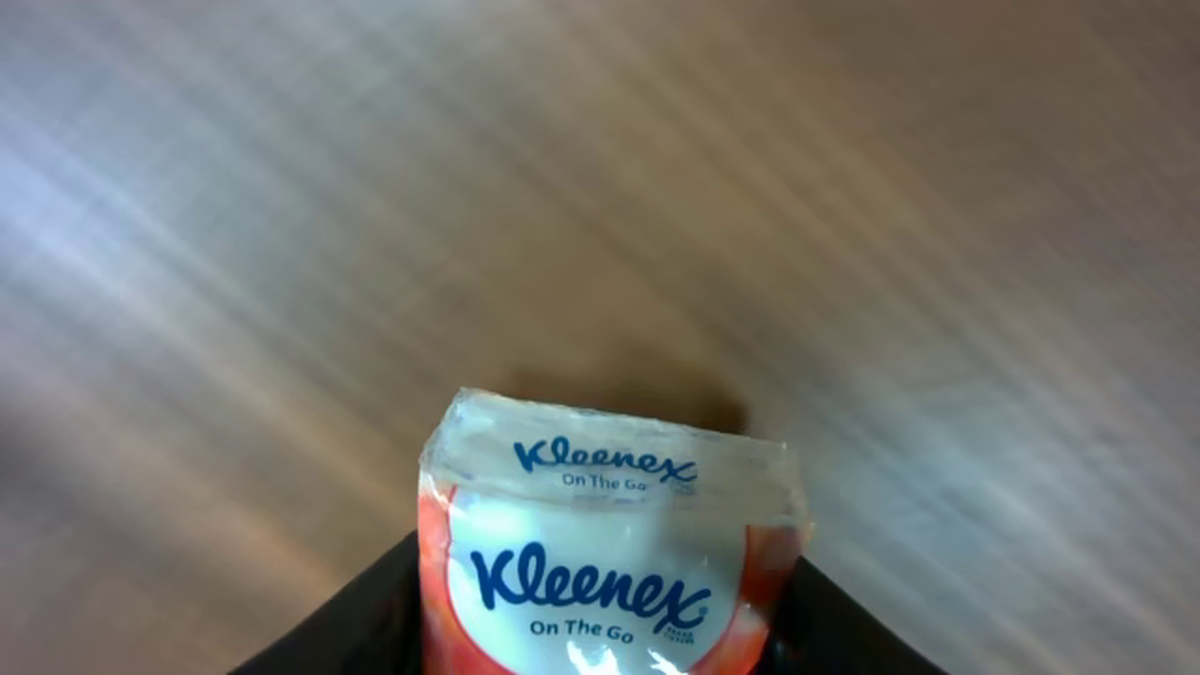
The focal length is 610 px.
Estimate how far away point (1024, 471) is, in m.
0.109
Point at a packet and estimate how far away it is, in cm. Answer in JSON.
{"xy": [610, 524], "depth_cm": 6.7}
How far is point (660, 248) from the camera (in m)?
0.099
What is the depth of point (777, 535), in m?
0.071
